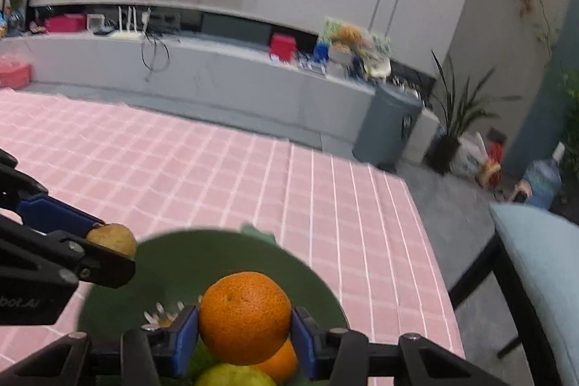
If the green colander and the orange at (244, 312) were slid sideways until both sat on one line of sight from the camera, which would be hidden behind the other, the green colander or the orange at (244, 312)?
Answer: the green colander
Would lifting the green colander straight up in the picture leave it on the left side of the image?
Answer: yes
